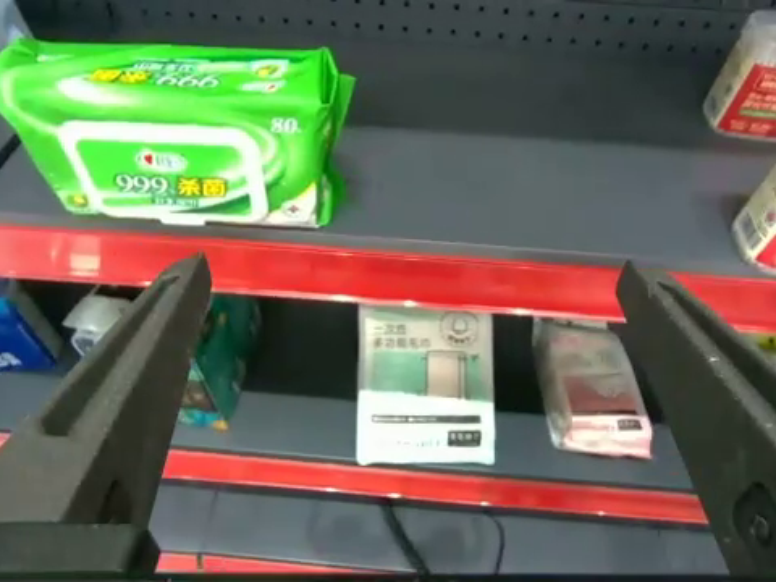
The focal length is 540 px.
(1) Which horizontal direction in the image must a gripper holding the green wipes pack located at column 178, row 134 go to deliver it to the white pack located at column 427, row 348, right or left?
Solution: right
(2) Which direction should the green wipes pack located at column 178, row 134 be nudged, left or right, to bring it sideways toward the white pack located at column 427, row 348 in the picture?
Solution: right
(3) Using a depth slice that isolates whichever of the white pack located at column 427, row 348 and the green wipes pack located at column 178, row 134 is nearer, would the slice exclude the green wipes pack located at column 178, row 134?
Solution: no
